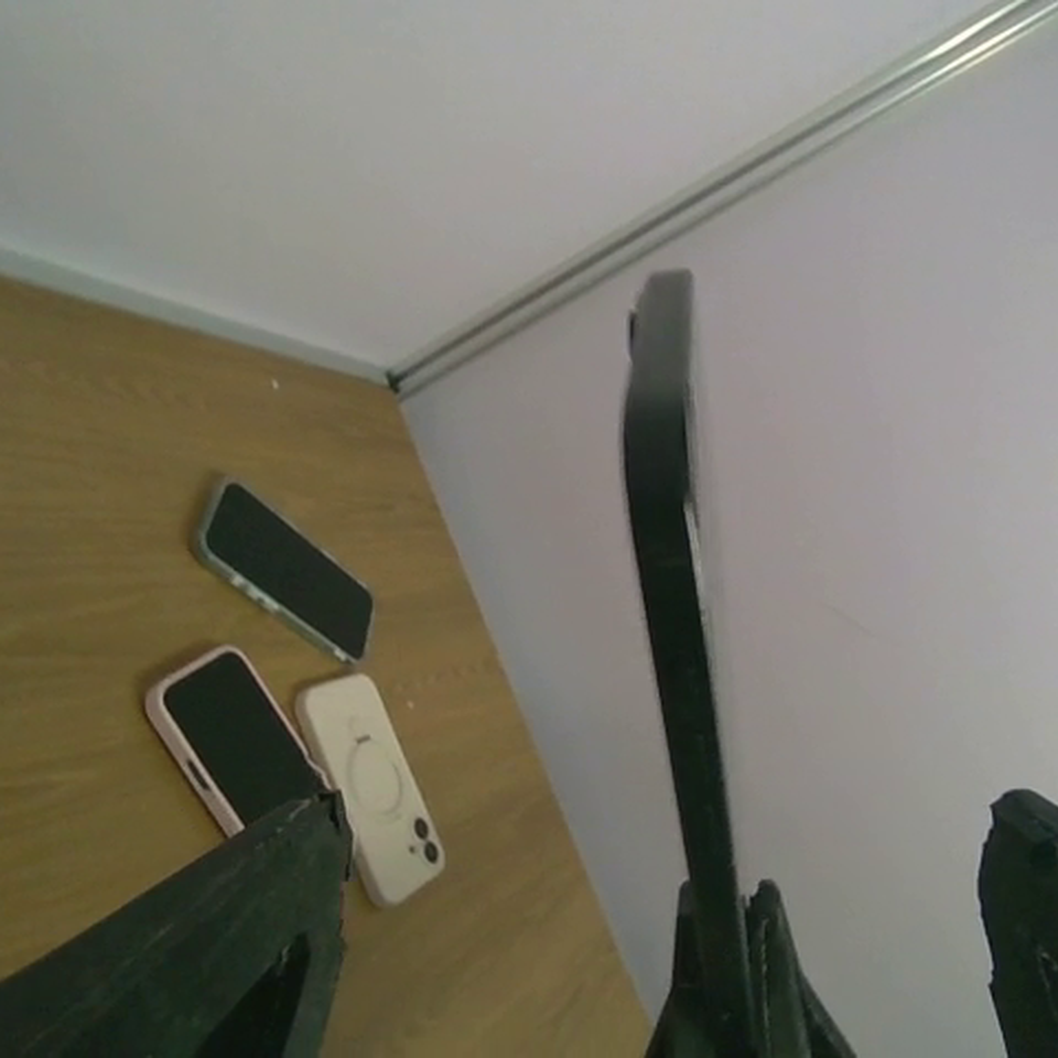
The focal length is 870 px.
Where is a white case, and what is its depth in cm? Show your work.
Location: (344, 726)
Edges: (329, 682), (413, 890)
Apparent size = √((413 − 329)² + (890 − 682)²) = 224 px
Real size ≈ 15.0 cm
Depth = focal length × real size / apparent size = 870 × 15.0 / 224 = 58.3 cm
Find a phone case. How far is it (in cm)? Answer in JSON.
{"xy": [159, 717], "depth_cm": 45.9}
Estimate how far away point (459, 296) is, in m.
0.82
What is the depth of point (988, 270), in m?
0.75
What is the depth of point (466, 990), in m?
0.59
